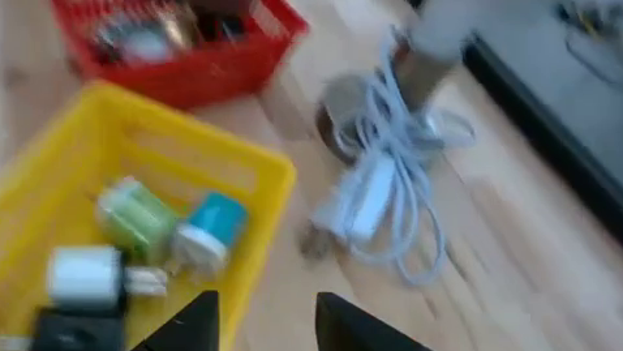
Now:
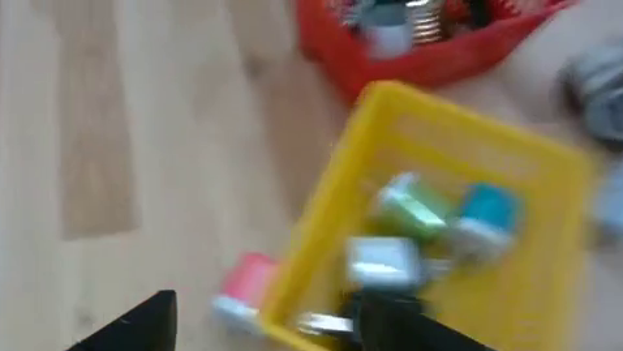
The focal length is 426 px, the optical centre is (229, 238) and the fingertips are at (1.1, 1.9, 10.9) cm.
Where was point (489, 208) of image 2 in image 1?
[210, 215]
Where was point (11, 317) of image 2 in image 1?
out of view
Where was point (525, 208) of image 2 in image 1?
[249, 215]
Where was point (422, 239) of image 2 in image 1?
[132, 248]
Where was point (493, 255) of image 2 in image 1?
[215, 264]
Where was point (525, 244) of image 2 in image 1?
[243, 251]
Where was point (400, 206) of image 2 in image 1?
[117, 214]
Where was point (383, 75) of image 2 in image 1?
[126, 83]
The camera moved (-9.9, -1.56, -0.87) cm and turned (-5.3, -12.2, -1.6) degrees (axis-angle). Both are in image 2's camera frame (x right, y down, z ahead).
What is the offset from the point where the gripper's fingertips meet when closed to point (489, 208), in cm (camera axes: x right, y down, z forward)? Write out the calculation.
Same point in image 1: (210, 215)
Lens distortion: small
Without the rotation = (210, 215) rotated by (5.3, 12.2, 1.6) degrees = (303, 175)
Shift in x = 303 - 489 = -186 px
Pixels from centre = 303 - 229 = 74 px
Depth = (focal length × move right - pixels from centre × move ahead) / shift = (426 × (-9.9) - 74 × (-0.87)) / (-186) = (-4217.4 - (-64.38)) / (-186) = -4153.02 / (-186) = 22.3 cm
Right of the camera = (x - centre x) × depth / focal length = (489 - 229) × 22.3 / 426 = 13.6 cm
Down from the camera = (y - centre y) × depth / focal length = (208 - 238) × 22.3 / 426 = -1.6 cm
From the fingertips = (right, down, depth) - fingertips = (13.6, -1.6, 22.3) - (1.1, 1.9, 10.9) = (12.5, -3.5, 11.4) cm
Is that point where the fingertips would close? no
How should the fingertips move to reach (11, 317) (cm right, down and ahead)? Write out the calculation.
Same point in image 1: out of view, so can't triangulate
Depth ≈ 22.6 cm
Right of the camera ≈ -11.7 cm
Down from the camera ≈ 4.3 cm
From the fingertips = (right, down, depth) - fingertips = (-11.7, 4.3, 22.6) - (1.1, 1.9, 10.9) = (-12.8, 2.4, 11.7) cm
Is that point where the fingertips would close? no
